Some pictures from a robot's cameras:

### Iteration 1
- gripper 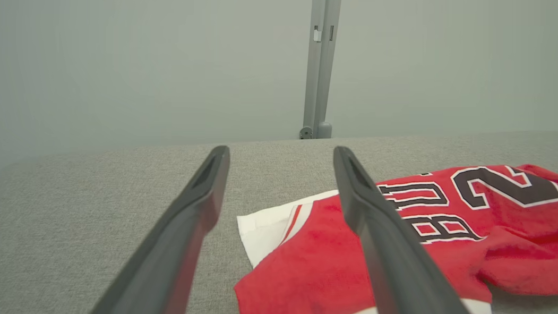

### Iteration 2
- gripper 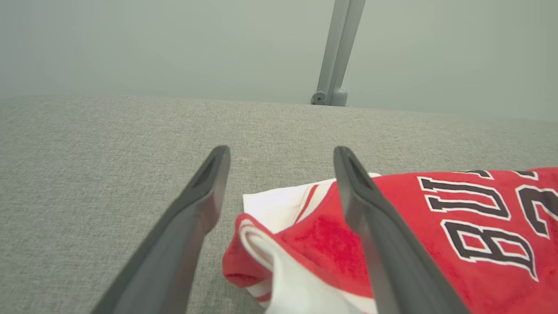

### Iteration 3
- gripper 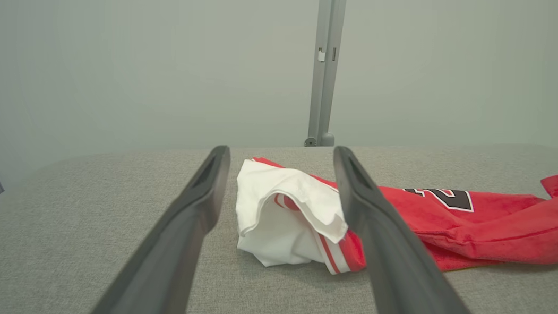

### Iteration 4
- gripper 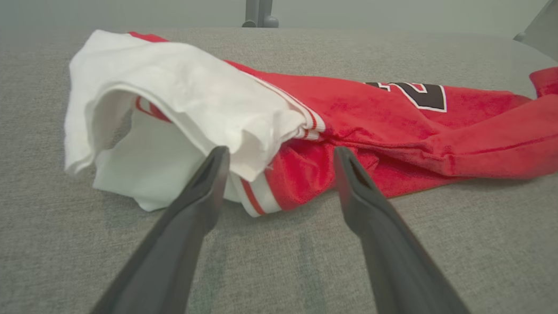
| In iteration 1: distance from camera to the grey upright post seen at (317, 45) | 62.2 cm |
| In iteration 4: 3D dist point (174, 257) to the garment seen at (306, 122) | 10.1 cm |
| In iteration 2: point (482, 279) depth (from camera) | 15.0 cm |
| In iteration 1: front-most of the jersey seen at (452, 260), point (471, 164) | The jersey seen at (452, 260) |
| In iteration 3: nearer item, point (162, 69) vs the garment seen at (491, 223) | The garment seen at (491, 223) |
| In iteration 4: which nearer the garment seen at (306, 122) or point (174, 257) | Point (174, 257) |
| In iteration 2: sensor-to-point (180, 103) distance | 31.5 cm |
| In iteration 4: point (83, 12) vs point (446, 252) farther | Point (83, 12) |
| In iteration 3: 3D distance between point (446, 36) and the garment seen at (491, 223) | 64.5 cm |
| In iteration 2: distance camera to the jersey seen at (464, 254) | 15.8 cm |
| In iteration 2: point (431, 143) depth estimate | 29.7 cm |
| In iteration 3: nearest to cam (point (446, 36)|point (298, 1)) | Point (298, 1) |
